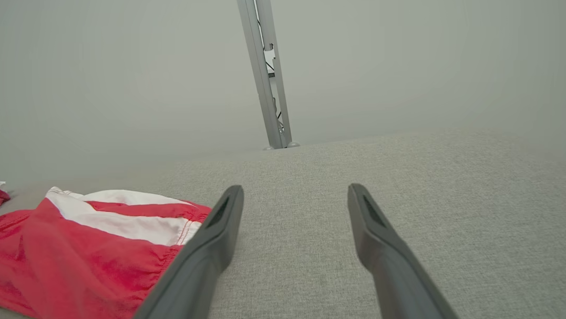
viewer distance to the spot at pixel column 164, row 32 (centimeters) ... 62.8
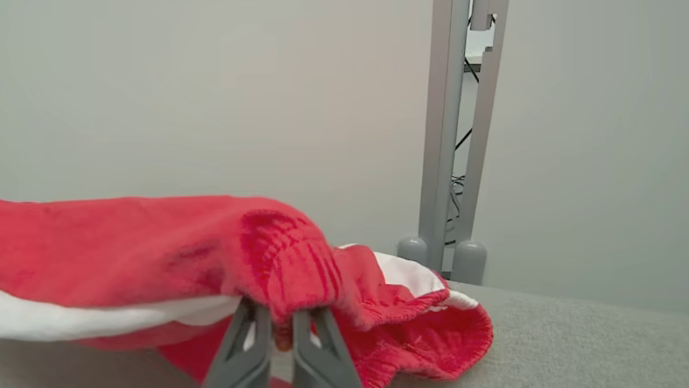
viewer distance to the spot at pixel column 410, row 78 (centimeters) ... 52.6
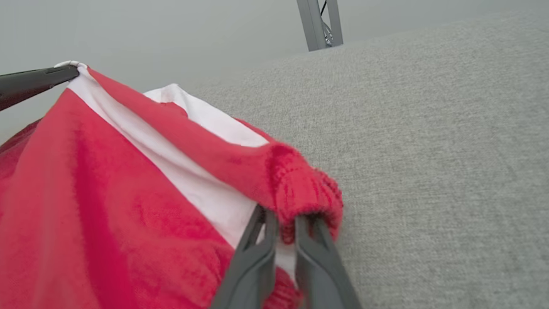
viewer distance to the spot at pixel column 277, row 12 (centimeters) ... 57.5
